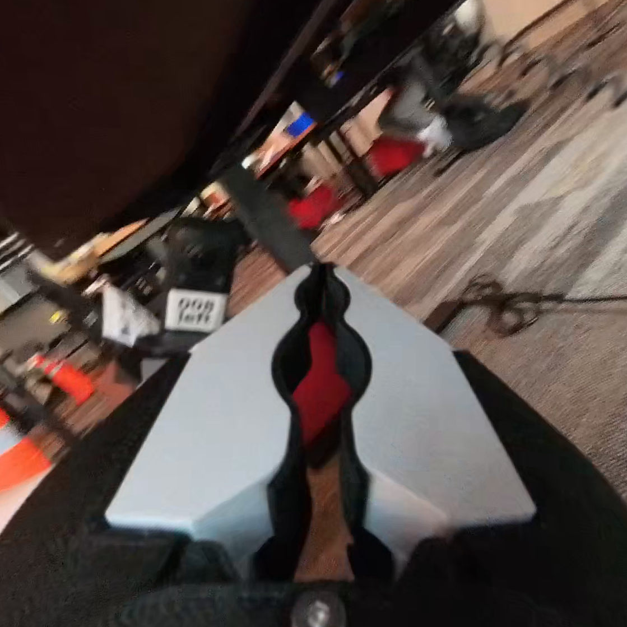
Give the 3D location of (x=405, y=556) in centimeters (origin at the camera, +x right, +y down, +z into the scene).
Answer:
(1.5, 3.8, 7.1)

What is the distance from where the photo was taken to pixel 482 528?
6.3 centimetres

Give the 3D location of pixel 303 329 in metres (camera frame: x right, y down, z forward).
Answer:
(-0.002, 0.004, 0.107)

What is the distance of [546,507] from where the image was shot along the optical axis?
2.56 inches

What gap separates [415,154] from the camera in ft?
12.268

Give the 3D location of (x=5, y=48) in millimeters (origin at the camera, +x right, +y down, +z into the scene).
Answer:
(-177, -154, 265)

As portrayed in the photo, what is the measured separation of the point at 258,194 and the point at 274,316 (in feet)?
2.951

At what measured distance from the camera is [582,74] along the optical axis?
2.372 meters

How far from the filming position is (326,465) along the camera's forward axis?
3.308 feet

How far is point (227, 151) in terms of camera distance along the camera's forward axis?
2.600 feet

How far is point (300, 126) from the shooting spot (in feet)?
10.898

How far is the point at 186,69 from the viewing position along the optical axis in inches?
18.73

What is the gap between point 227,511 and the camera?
0.067 metres
